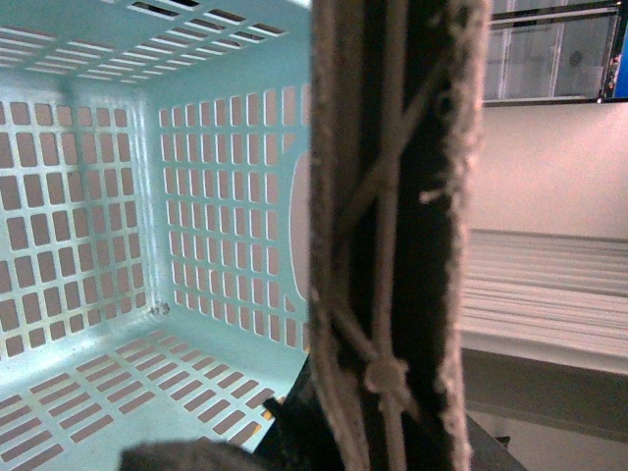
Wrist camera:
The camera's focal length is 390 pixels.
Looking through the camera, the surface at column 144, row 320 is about 35.3 centimetres away.
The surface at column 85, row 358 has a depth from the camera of 30.7 centimetres.
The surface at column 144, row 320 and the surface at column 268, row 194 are 17.6 centimetres apart.
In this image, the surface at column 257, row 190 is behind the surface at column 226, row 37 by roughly 6.8 centimetres.
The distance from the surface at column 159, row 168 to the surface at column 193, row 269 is 9.0 centimetres.
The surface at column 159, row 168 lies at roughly 32.7 centimetres from the camera.
